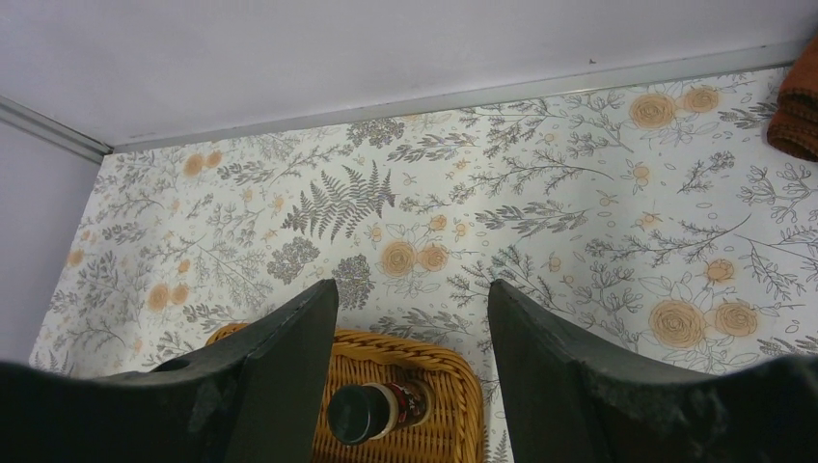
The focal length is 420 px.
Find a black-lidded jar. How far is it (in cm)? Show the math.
Pixel: (373, 409)
Opposite edges: (378, 384), (382, 436)
Apparent size = √((382 - 378)² + (436 - 384)²) = 52 px
Actual size ≈ 3.6 cm
Depth = focal length × actual size / apparent size = 420 × 3.6 / 52 = 29.1 cm
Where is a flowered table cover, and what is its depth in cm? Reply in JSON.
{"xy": [609, 197], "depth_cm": 38.9}
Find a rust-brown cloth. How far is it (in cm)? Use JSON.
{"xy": [793, 125], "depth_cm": 32.9}
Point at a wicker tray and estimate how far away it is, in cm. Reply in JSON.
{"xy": [373, 357], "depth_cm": 39.4}
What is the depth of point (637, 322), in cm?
34.8
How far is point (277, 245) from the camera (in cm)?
52.1
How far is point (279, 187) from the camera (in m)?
0.550
